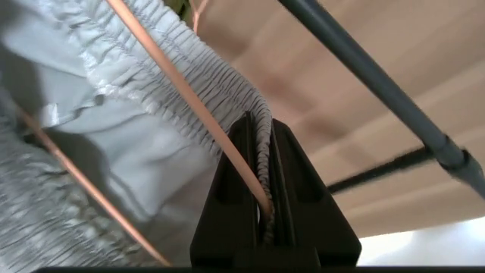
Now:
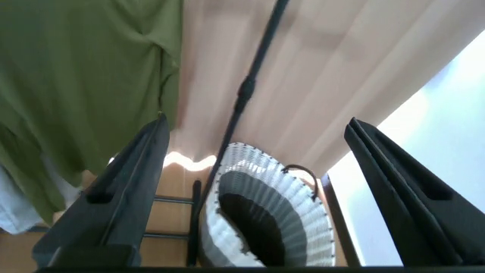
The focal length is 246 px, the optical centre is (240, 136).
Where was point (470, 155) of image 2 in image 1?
out of view
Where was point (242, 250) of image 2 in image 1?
out of view
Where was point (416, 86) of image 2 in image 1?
[411, 225]
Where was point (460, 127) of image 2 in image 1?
out of view
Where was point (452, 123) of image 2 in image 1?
out of view
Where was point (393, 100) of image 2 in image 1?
[385, 226]
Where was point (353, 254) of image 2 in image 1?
out of view
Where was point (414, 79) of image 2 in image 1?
[412, 220]
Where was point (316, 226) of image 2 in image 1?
out of view
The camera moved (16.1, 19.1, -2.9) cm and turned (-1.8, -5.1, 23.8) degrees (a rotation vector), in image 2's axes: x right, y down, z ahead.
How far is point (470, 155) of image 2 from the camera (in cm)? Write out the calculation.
Same point in image 1: out of view, so can't triangulate
Estimated depth ~ 73.6 cm
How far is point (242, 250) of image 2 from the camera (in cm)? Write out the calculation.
Same point in image 1: out of view, so can't triangulate
Estimated depth ~ 64.2 cm
